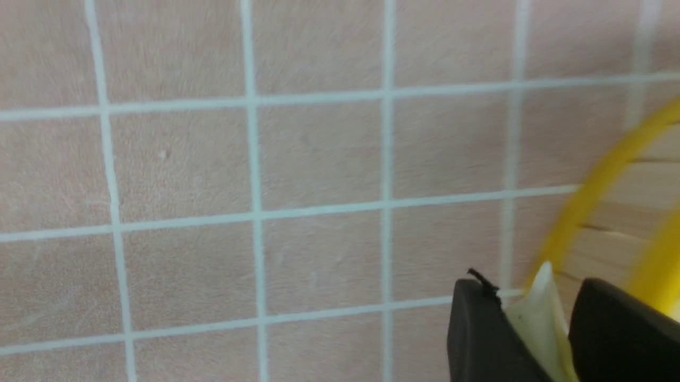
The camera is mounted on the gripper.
1. What depth would a depth sensor at the camera report for the point at x=289, y=361, in centimetres?
That's 18.0 cm.
2. Need depth of the point at x=521, y=363 from the camera. Give it in centimetres.
Around 8.5 cm.
3. Compared with the point at x=343, y=365, is the point at x=180, y=45 closer to the camera?
Yes.
4. What's the camera's distance to the point at x=312, y=119, in centimetres?
The depth is 16.5 cm.
5. Distance, the point at x=312, y=119 to the point at x=71, y=279, in centimetres?
9.9 cm or so.
6. Say whether the point at x=306, y=263 is located less than 40 cm from the camera that shot this.
Yes.
